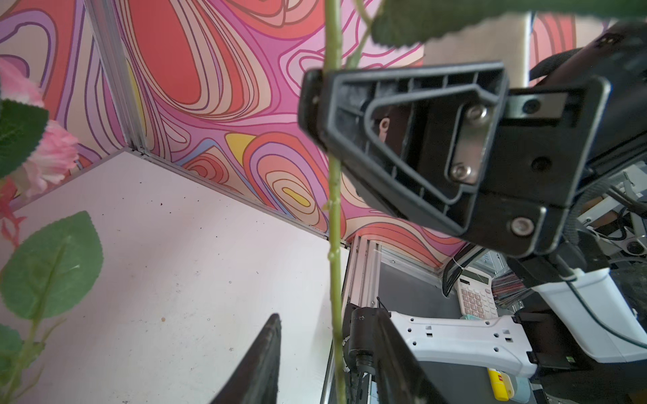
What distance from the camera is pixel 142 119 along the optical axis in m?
0.660

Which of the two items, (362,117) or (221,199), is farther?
(221,199)

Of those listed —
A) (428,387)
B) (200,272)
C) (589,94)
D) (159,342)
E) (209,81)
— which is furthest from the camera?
(209,81)

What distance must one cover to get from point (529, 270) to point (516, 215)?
13.7 cm

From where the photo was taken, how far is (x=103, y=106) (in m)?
0.586

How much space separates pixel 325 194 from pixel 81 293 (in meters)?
0.535

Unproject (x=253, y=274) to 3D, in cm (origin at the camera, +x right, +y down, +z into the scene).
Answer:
(-17.0, 16.6, 52.8)

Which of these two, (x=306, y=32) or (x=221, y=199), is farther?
(x=221, y=199)

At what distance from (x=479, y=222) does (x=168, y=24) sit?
667 mm

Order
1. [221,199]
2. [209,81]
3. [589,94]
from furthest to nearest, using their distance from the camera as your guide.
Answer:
[221,199]
[209,81]
[589,94]

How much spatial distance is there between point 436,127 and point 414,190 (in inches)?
1.13

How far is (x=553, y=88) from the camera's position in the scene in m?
0.090

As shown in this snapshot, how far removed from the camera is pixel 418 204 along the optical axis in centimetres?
8.1

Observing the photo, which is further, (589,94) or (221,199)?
(221,199)

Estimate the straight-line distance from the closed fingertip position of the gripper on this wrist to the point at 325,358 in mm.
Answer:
444

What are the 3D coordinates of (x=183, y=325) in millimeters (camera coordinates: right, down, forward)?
(-266, 221, 422)

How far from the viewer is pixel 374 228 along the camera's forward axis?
0.679 metres

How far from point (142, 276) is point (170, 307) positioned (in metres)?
0.088

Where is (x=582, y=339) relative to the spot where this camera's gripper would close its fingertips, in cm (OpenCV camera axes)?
(27.0, 8.8, 14.3)

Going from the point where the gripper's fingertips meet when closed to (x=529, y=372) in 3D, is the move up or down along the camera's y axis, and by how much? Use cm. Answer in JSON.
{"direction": "down", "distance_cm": 15.9}

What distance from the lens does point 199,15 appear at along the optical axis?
45.8 cm

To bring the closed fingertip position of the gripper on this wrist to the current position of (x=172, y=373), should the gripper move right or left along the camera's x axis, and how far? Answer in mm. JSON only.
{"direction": "left", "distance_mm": 255}

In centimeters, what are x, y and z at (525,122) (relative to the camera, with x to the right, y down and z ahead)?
(8.4, -3.0, 9.5)

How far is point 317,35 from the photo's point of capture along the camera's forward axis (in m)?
0.424

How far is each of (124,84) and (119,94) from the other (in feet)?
0.101

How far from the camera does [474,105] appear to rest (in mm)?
87

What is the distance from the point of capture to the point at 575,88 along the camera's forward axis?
0.084 m
